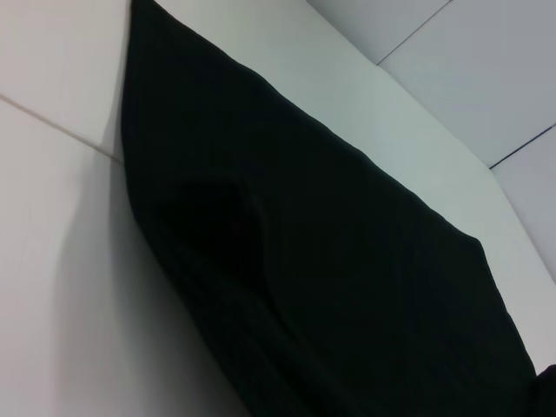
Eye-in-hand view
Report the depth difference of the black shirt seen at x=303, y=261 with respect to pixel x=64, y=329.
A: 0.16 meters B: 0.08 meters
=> A: 0.16 meters
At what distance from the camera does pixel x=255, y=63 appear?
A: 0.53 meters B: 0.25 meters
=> A: 0.53 meters
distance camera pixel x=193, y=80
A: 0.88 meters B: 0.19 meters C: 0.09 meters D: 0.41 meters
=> D: 0.41 meters
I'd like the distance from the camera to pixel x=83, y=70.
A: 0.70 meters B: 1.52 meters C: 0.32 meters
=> C: 0.32 meters
